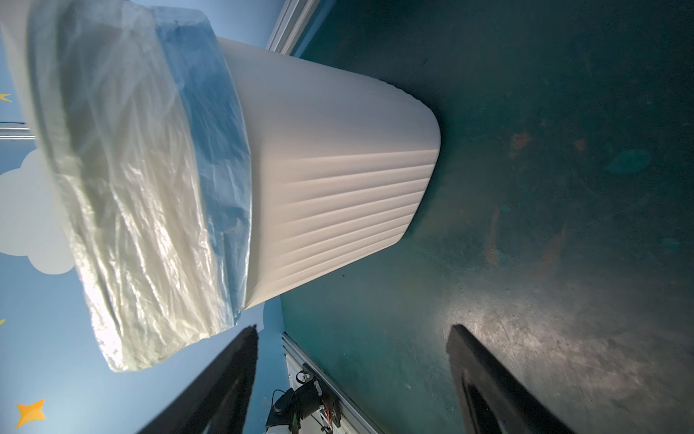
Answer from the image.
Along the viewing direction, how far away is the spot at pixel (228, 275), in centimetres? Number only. 16.4
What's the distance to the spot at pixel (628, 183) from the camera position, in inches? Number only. 6.5
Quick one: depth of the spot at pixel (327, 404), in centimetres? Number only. 61.3
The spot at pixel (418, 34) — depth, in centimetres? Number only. 27.6
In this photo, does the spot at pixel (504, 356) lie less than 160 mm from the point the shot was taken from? No.
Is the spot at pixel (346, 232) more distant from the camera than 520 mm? No.
